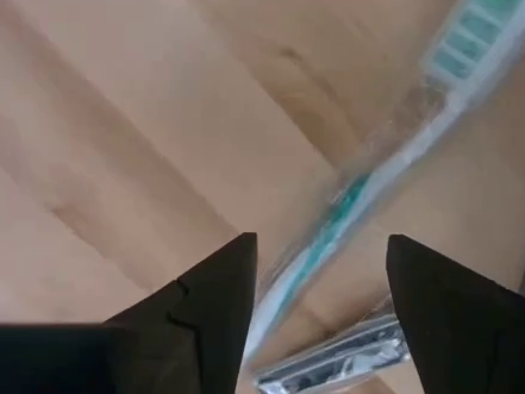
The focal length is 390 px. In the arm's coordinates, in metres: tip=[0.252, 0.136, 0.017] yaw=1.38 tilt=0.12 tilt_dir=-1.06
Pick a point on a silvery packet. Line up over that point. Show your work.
Silvery packet: pixel (332, 356)
Where the gripper would land: (330, 197)
Gap right in the picture ~ 0.004 m
Gap up in the picture ~ -0.074 m
Picture right, in the arm's axes = (cos(yaw), sin(yaw)) = (cos(1.38), sin(1.38)) = (0.190, 0.982)
Picture up, in the arm's axes = (-sin(yaw), cos(yaw)) = (-0.982, 0.190)
Move = gap right * picture right + gap up * picture up = 0.004 * (0.190, 0.982) + (-0.074) * (-0.982, 0.190) = (0.073, -0.010) m
New position = tip + move = (0.252, 0.136) + (0.073, -0.010) = (0.325, 0.126) m
Distance to move = sqrt(0.073**2 + (-0.010)**2) = 0.074 m
Lined up to begin with (within 0.02 m)? 0.074 >= 0.02, so no
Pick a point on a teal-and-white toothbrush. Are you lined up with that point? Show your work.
Teal-and-white toothbrush: pixel (393, 160)
Where the gripper would land: (330, 197)
Gap right in the picture ~ 0.021 m
Gap up in the picture ~ 0.014 m
Picture right, in the arm's axes = (cos(yaw), sin(yaw)) = (cos(1.38), sin(1.38)) = (0.190, 0.982)
Picture up, in the arm's axes = (-sin(yaw), cos(yaw)) = (-0.982, 0.190)
Move = gap right * picture right + gap up * picture up = 0.021 * (0.190, 0.982) + 0.014 * (-0.982, 0.190) = (-0.010, 0.023) m
New position = tip + move = (0.252, 0.136) + (-0.010, 0.023) = (0.242, 0.159) m
Distance to move = sqrt((-0.010)**2 + 0.023**2) = 0.025 m
Lined up (within 0.02 m)? 0.025 >= 0.02, so no
